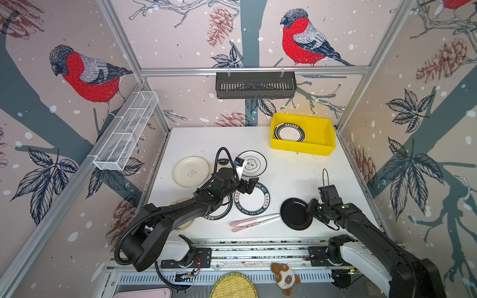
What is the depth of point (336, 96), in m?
1.107
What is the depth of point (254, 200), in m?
0.907
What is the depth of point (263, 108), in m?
1.203
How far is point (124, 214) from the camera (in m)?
0.841
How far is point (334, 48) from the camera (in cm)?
91.2
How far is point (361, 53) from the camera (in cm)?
92.0
